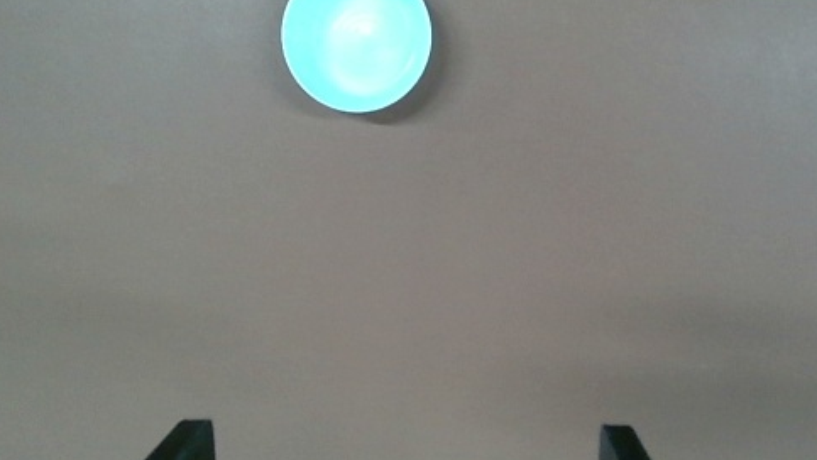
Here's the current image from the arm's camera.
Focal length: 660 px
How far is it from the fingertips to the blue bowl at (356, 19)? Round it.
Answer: Roughly 18 inches
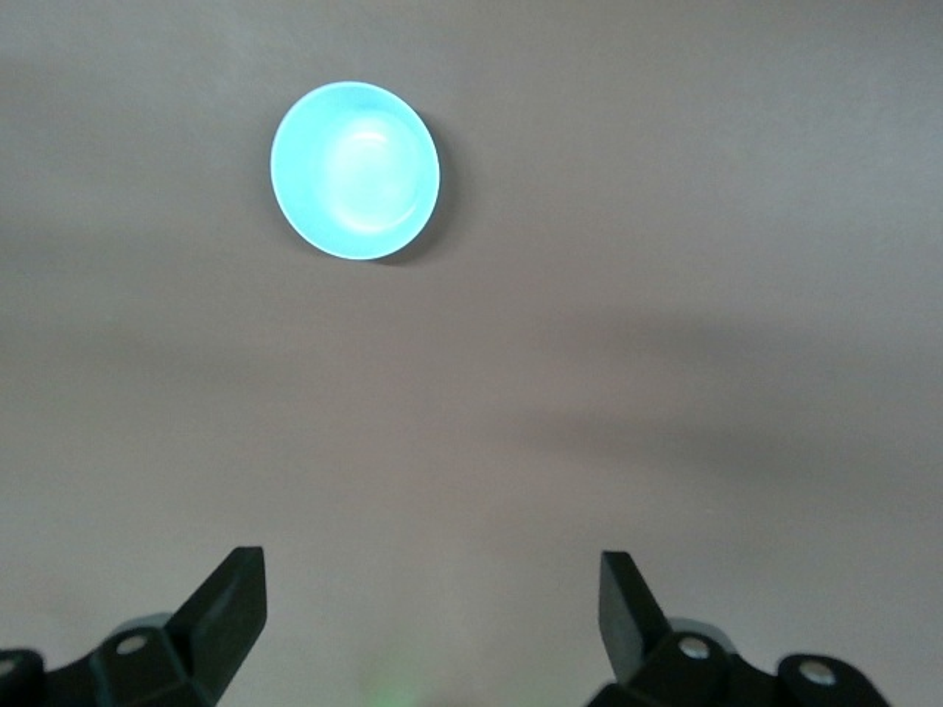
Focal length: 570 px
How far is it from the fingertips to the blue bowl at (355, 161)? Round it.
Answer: Roughly 14 inches
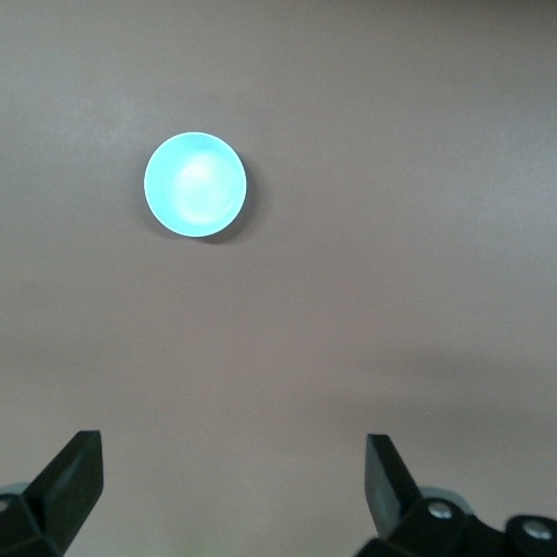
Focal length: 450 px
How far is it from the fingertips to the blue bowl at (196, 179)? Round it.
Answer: Roughly 17 inches
